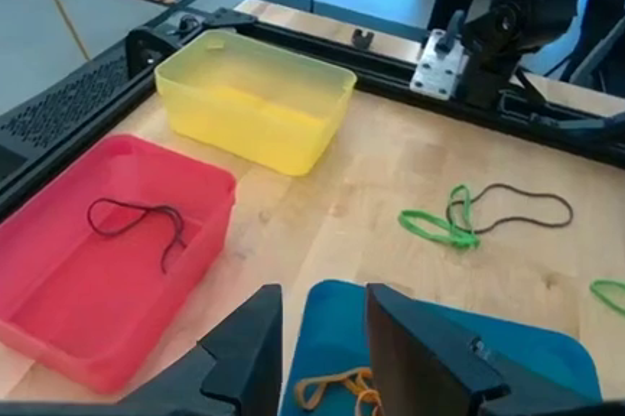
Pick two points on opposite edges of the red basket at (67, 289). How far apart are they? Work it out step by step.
Real size ~ 13.5 cm
Edges: (32, 199), (181, 303)
Apparent size = sqrt((181 - 32)**2 + (303 - 199)**2) = 182 px
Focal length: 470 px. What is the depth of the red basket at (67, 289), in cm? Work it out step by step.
Depth = focal length * real size / apparent size = 470 * 13.5 / 182 = 34.9 cm
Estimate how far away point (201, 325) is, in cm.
35.8
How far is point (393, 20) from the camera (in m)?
2.85
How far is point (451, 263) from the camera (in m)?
0.42
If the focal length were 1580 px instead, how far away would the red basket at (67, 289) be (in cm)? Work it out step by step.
Depth = focal length * real size / apparent size = 1580 * 13.5 / 182 = 117.2 cm
